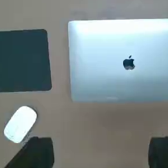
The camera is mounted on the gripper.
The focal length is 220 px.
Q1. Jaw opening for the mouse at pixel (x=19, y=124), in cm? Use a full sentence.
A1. The width of the mouse at pixel (x=19, y=124) is 6.3 cm.

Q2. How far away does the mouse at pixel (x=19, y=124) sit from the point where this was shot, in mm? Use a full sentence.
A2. From where the picture was taken, the mouse at pixel (x=19, y=124) is about 603 mm away.

